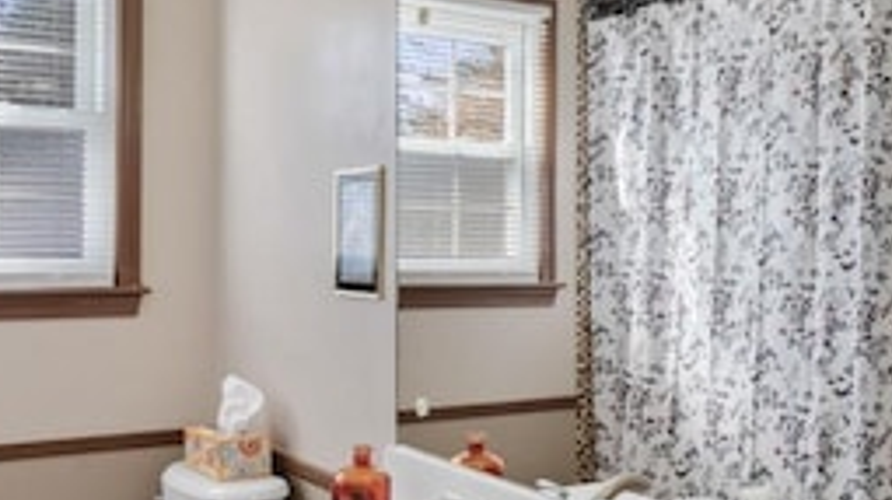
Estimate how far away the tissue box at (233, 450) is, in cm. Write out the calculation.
Opposite edges: (182, 453), (273, 453)
True size ≈ 22.6 cm
Apparent size = 273 - 182 = 91 px
Focal length ≈ 1150 px
Distance = focal length * true size / apparent size = 1150 * 22.6 / 91 = 285.6 cm
